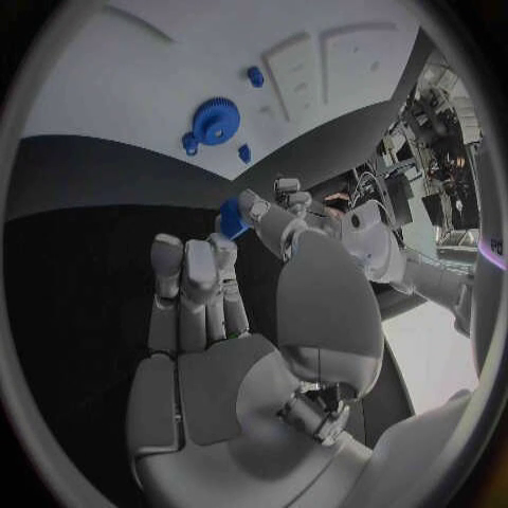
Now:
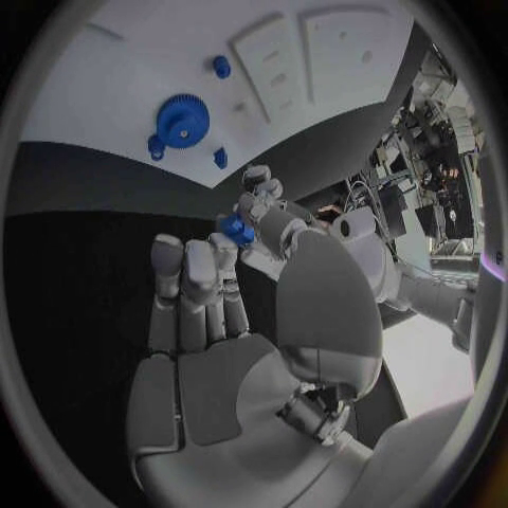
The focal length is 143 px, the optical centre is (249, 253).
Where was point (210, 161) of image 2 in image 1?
[235, 156]
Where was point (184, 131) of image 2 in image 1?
[219, 131]
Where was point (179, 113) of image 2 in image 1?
[216, 115]
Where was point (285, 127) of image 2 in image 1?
[301, 125]
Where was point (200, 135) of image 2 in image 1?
[231, 134]
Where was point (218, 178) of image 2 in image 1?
[240, 171]
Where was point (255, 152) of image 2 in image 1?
[274, 147]
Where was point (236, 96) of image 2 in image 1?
[263, 100]
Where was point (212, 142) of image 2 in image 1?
[238, 139]
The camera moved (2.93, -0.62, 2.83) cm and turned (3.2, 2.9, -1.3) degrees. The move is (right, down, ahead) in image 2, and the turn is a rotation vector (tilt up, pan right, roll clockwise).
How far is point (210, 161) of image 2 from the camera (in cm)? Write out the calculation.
Match in image 1: (235, 156)
Lens distortion: too large to triangulate
Depth ≈ 21.9 cm
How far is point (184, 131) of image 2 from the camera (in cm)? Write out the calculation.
Match in image 1: (219, 131)
Lens distortion: too large to triangulate
Depth ≈ 12.6 cm
